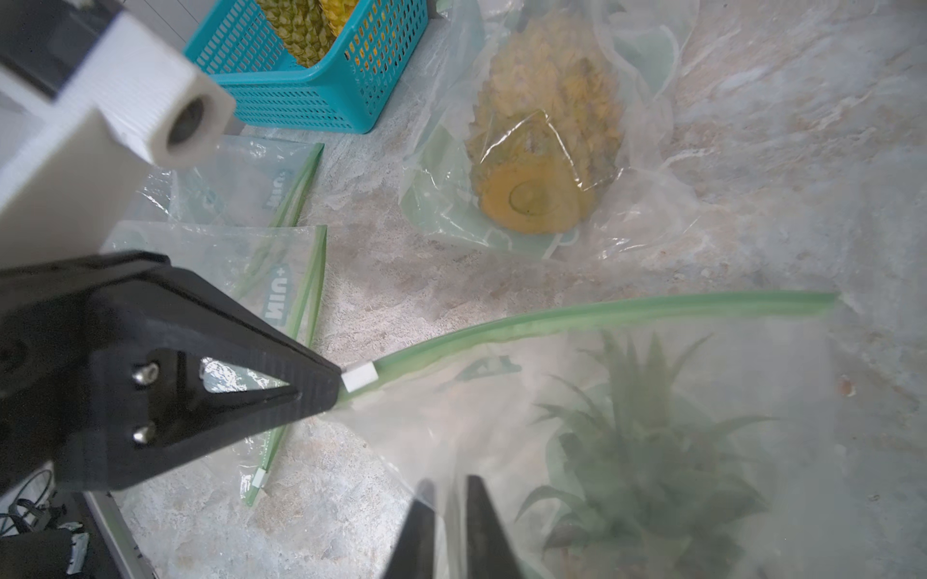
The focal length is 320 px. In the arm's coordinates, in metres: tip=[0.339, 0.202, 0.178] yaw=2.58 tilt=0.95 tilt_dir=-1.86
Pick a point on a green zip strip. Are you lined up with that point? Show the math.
Green zip strip: at (809, 300)
Spot straight below the gripper: (451, 493)
Gap right in the image ≈ 0.186 m
Gap up in the image ≈ 0.101 m
Image right, in the arm's axes = (cos(yaw), sin(yaw)) = (cos(2.58), sin(2.58)) = (-0.846, 0.533)
Image up, in the arm's axes = (-sin(yaw), cos(yaw)) = (-0.533, -0.846)
Move = gap right × image right + gap up × image up = 0.186 × (-0.846, 0.533) + 0.101 × (-0.533, -0.846) = (-0.211, 0.014) m
Goal = tip + move = (0.339, 0.202) + (-0.211, 0.014) = (0.128, 0.216) m
Length of the move = √((-0.211)² + 0.014²) = 0.211 m
Lined up (within 0.02 m)? 0.211 ≥ 0.02, so no
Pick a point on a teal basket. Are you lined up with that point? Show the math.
Teal basket: at (333, 95)
Spot straight below the gripper: (451, 493)
Gap right in the image ≈ -0.171 m
Gap up in the image ≈ 0.358 m
Image right, in the arm's axes = (cos(yaw), sin(yaw)) = (cos(2.58), sin(2.58)) = (-0.846, 0.533)
Image up, in the arm's axes = (-sin(yaw), cos(yaw)) = (-0.533, -0.846)
Move = gap right × image right + gap up × image up = -0.171 × (-0.846, 0.533) + 0.358 × (-0.533, -0.846) = (-0.046, -0.394) m
Goal = tip + move = (0.339, 0.202) + (-0.046, -0.394) = (0.293, -0.192) m
Length of the move = √((-0.046)² + (-0.394)²) = 0.397 m
Lined up (within 0.02 m)? 0.397 ≥ 0.02, so no
